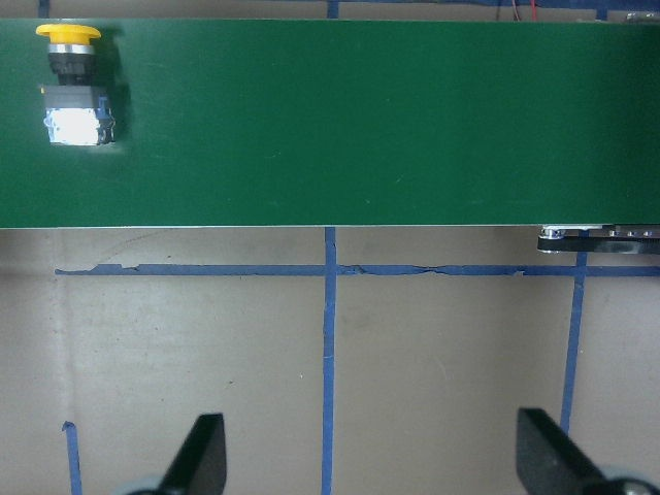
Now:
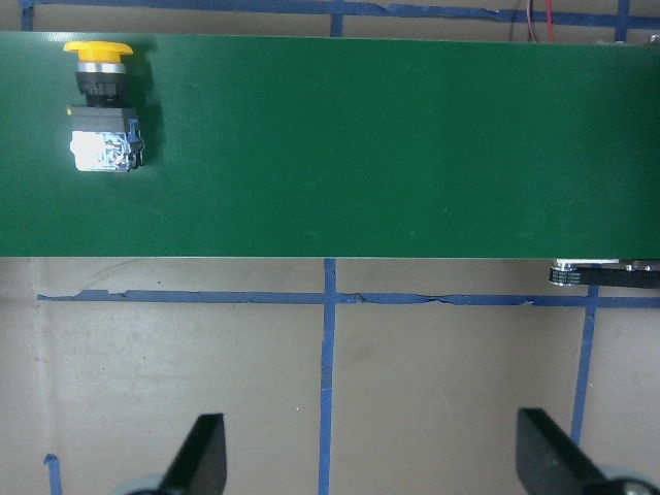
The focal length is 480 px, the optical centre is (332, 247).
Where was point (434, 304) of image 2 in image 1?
[430, 275]
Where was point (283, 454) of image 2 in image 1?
[288, 420]
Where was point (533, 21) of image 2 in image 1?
[518, 4]
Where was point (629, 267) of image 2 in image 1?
[613, 234]
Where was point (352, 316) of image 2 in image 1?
[352, 287]
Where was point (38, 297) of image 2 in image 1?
[56, 272]
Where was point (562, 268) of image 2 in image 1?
[550, 236]
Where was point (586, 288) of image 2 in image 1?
[574, 256]
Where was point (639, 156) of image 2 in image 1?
[619, 126]
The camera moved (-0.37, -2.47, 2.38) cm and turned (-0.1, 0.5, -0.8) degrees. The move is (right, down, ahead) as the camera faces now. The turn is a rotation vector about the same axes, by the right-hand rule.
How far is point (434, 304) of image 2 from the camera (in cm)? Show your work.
Match in image 1: (430, 275)
Lens distortion: small
Without the rotation = (430, 275) rotated by (0.1, -0.5, 0.8) degrees = (425, 275)
Parallax in y = 275 − 304 = -29 px
Pixels from centre = 275 − 247 = 28 px
Depth = (focal length × move down − pixels from centre × move ahead) / parallax = (480 × (-2.47) − 28 × 2.38) / (-29) = (-1185.6 − 66.64) / (-29) = -1252.24 / (-29) = 43.2 cm
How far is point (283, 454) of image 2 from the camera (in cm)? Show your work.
Match in image 1: (288, 420)
Lens distortion: small
Without the rotation = (288, 420) rotated by (0.1, -0.5, 0.8) degrees = (281, 419)
Parallax in y = 419 − 454 = -35 px
Pixels from centre = 419 − 247 = 172 px
Depth = (focal length × move down − pixels from centre × move ahead) / parallax = (480 × (-2.47) − 172 × 2.38) / (-35) = (-1185.6 − 409.36) / (-35) = -1594.96 / (-35) = 45.6 cm
